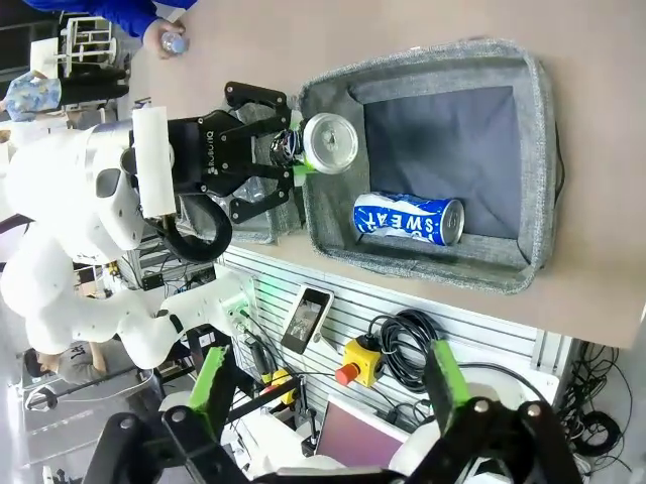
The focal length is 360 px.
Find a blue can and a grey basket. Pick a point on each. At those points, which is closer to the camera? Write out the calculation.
Blue can: pixel (382, 214), depth ≈ 41.7 cm
Grey basket: pixel (495, 264), depth ≈ 36.1 cm
Compare the depths: 36.1 < 41.7
Closer: grey basket
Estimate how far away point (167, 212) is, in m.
0.240
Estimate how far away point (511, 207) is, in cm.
34.4
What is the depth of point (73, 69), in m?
3.104
